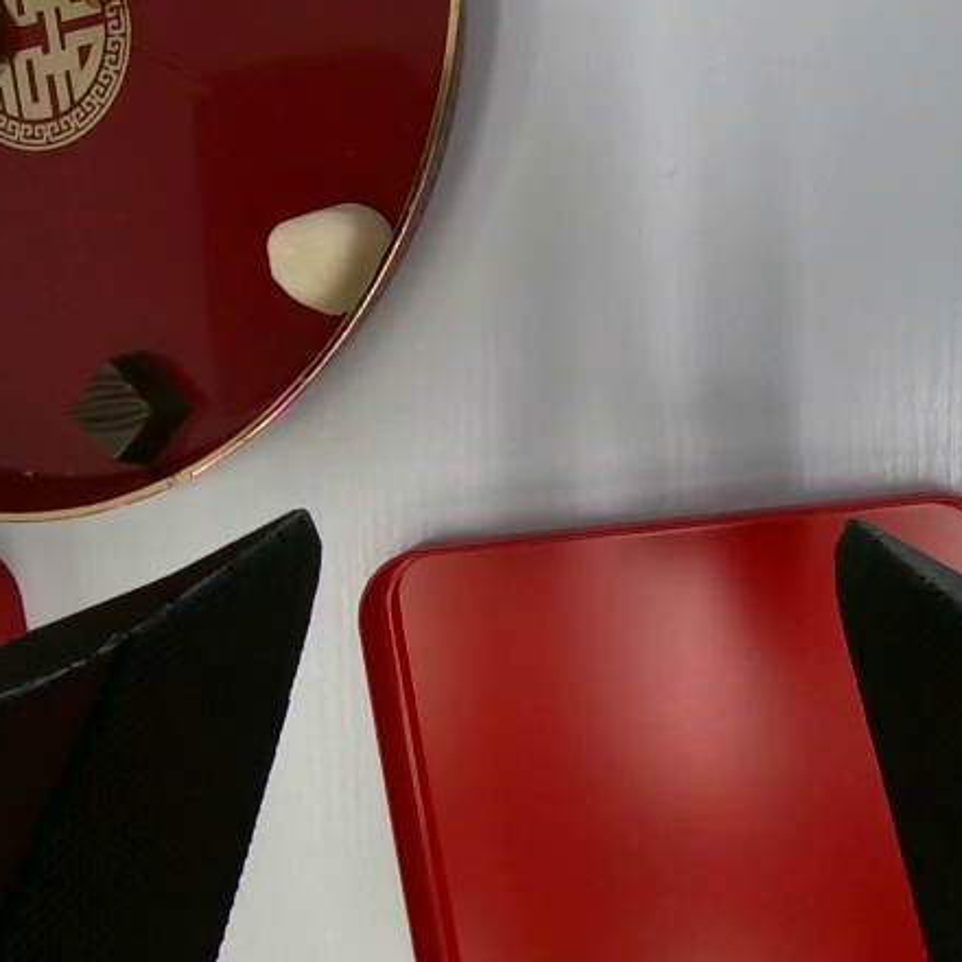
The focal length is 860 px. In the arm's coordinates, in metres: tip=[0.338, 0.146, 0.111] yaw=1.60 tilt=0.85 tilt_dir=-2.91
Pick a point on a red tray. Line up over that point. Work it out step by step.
Red tray: pixel (632, 766)
Going straight down, the gripper lands at: (656, 484)
Gap right in the image ≈ -0.006 m
Gap up in the image ≈ -0.083 m
Image right, in the arm's axes = (cos(yaw), sin(yaw)) = (cos(1.60), sin(1.60)) = (-0.029, 1.000)
Image up, in the arm's axes = (-sin(yaw), cos(yaw)) = (-1.000, -0.029)
Move = gap right × image right + gap up × image up = -0.006 × (-0.029, 1.000) + (-0.083) × (-1.000, -0.029) = (0.083, -0.004) m
Goal = tip + move = (0.338, 0.146) + (0.083, -0.004) = (0.421, 0.142) m
Distance to move = √(0.083² + (-0.004)²) = 0.083 m
Already lined up (within 0.02 m)? 0.083 ≥ 0.02, so no
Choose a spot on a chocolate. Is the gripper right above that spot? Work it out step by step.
Chocolate: pixel (132, 405)
Going straight down, the gripper lands at: (656, 484)
Gap right in the image ≈ -0.153 m
Gap up in the image ≈ 0.022 m
Image right, in the arm's axes = (cos(yaw), sin(yaw)) = (cos(1.60), sin(1.60)) = (-0.029, 1.000)
Image up, in the arm's axes = (-sin(yaw), cos(yaw)) = (-1.000, -0.029)
Move = gap right × image right + gap up × image up = -0.153 × (-0.029, 1.000) + 0.022 × (-1.000, -0.029) = (-0.018, -0.154) m
Goal = tip + move = (0.338, 0.146) + (-0.018, -0.154) = (0.320, -0.008) m
Distance to move = √((-0.018)² + (-0.154)²) = 0.155 m
Lined up (within 0.02 m)? 0.155 ≥ 0.02, so no
